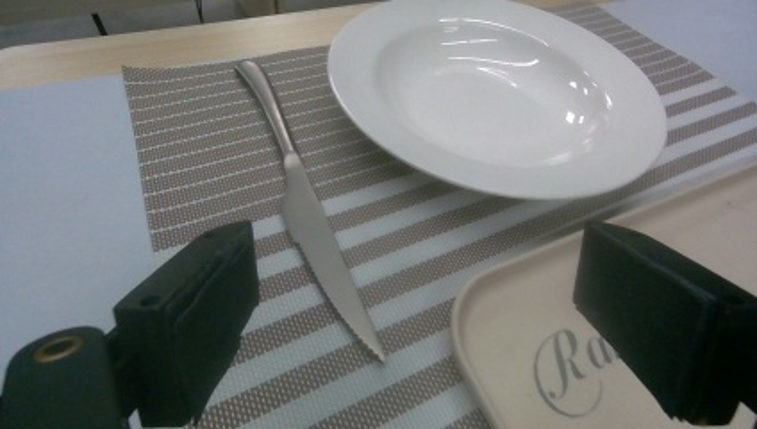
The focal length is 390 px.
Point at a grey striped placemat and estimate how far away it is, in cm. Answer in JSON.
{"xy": [204, 151], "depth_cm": 22.6}
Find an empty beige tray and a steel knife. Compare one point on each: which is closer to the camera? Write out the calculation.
Empty beige tray: pixel (486, 295), depth ~ 18.0 cm
Steel knife: pixel (307, 215), depth ~ 20.2 cm
Comparison: 18.0 < 20.2
Answer: empty beige tray
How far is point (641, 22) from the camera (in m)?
0.385
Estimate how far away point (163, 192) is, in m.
0.204
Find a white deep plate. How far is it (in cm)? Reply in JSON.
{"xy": [495, 92], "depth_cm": 27.9}
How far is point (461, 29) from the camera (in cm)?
29.4
